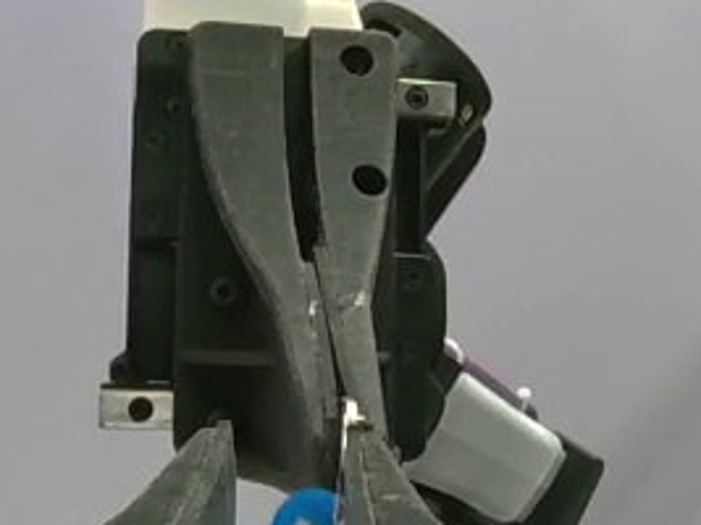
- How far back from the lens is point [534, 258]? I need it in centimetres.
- 83.2 cm
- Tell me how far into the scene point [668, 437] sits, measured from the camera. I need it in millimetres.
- 839 mm
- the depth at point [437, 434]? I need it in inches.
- 18.7 in
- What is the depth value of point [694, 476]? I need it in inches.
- 33.1 in
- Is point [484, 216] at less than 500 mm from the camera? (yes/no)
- no
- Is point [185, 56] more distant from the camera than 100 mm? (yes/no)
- yes
